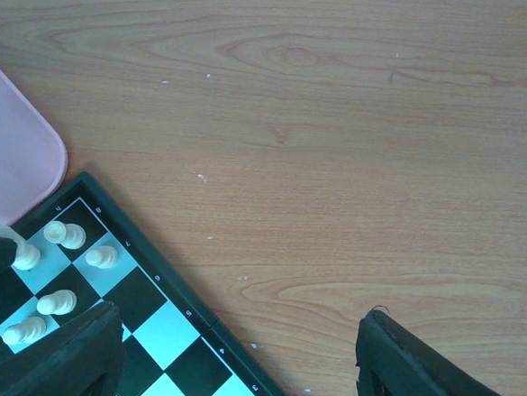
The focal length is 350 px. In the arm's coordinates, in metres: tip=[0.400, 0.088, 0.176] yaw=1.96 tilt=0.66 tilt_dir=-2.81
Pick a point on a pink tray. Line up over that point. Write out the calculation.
Pink tray: pixel (7, 153)
Going straight down, the gripper lands at: (233, 297)
Error right in the image ≈ -0.173 m
Error up in the image ≈ 0.103 m
Image right, in the arm's axes = (cos(yaw), sin(yaw)) = (cos(1.96), sin(1.96)) = (-0.379, 0.925)
Image up, in the arm's axes = (-sin(yaw), cos(yaw)) = (-0.925, -0.379)
Move = error right × image right + error up × image up = -0.173 × (-0.379, 0.925) + 0.103 × (-0.925, -0.379) = (-0.030, -0.199) m
Target = tip + move = (0.400, 0.088) + (-0.030, -0.199) = (0.370, -0.111) m
Length of the move = √((-0.030)² + (-0.199)²) = 0.201 m
Lined up to begin with (within 0.02 m)? 0.201 ≥ 0.02, so no
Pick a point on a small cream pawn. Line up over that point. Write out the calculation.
Small cream pawn: pixel (101, 257)
Going straight down, the gripper lands at: (233, 297)
Error right in the image ≈ -0.083 m
Error up in the image ≈ 0.024 m
Image right, in the arm's axes = (cos(yaw), sin(yaw)) = (cos(1.96), sin(1.96)) = (-0.379, 0.925)
Image up, in the arm's axes = (-sin(yaw), cos(yaw)) = (-0.925, -0.379)
Move = error right × image right + error up × image up = -0.083 × (-0.379, 0.925) + 0.024 × (-0.925, -0.379) = (0.009, -0.086) m
Target = tip + move = (0.400, 0.088) + (0.009, -0.086) = (0.409, 0.002) m
Length of the move = √(0.009² + (-0.086)²) = 0.086 m
Lined up to begin with (within 0.02 m)? 0.086 ≥ 0.02, so no
